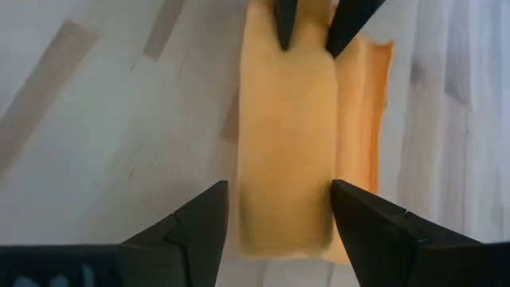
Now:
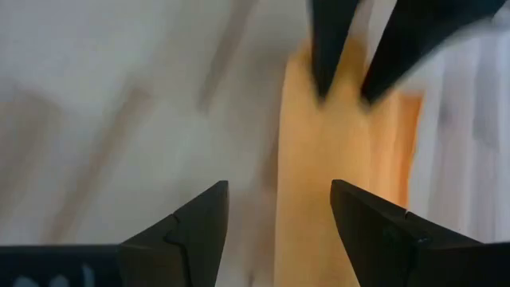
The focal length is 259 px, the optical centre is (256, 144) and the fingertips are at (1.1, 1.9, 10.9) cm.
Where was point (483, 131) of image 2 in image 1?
[455, 88]
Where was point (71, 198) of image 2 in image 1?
out of view
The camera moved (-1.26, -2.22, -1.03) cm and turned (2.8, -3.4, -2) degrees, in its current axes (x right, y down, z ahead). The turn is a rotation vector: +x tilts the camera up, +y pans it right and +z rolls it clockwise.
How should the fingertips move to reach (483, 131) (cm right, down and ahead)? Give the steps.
Match in image 1: (455, 88)
Lens distortion: small
Without the rotation = (455, 88) rotated by (-2.8, 3.4, 2) degrees = (480, 106)
Parallax in y = 106 - 131 = -25 px
Pixels from centre = 106 - 144 = -38 px
Depth = (focal length × move down - pixels from centre × move ahead) / parallax = (259 × (-2.22) - (-38) × (-1.03)) / (-25) = (-574.98 - 39.14) / (-25) = -614.12 / (-25) = 24.6 cm
Right of the camera ≈ 21.9 cm
Down from the camera ≈ -1.3 cm
From the fingertips = (right, down, depth) - fingertips = (21.9, -1.3, 24.6) - (1.1, 1.9, 10.9) = (20.8, -3.2, 13.7) cm
Would closing now pinch that exact spot? no
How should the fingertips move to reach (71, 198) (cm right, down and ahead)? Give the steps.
Match in image 1: out of view, so can't triangulate
Depth ≈ 12.0 cm
Right of the camera ≈ -8.7 cm
Down from the camera ≈ 2.6 cm
From the fingertips = (right, down, depth) - fingertips = (-8.7, 2.6, 12.0) - (1.1, 1.9, 10.9) = (-9.8, 0.7, 1.1) cm
Would closing now pinch that exact spot? no
